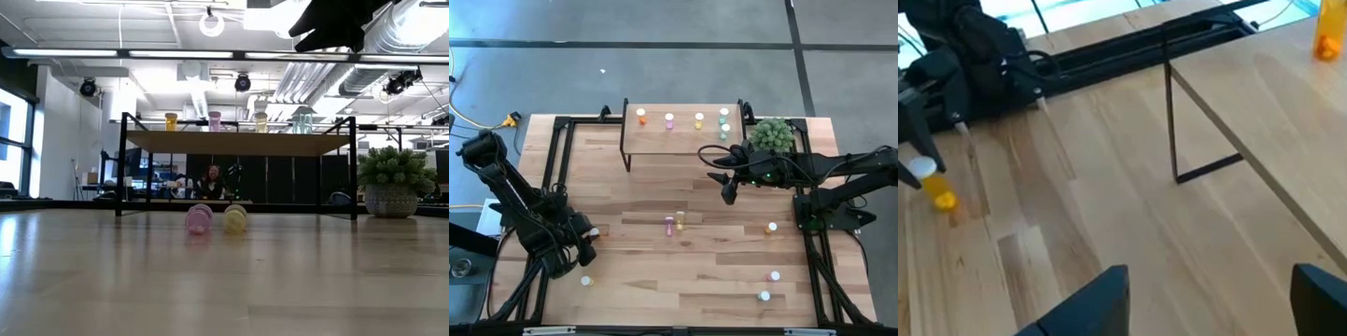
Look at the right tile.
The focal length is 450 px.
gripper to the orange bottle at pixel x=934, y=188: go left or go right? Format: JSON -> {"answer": "left"}
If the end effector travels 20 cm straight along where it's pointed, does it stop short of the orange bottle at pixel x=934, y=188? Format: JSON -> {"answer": true}
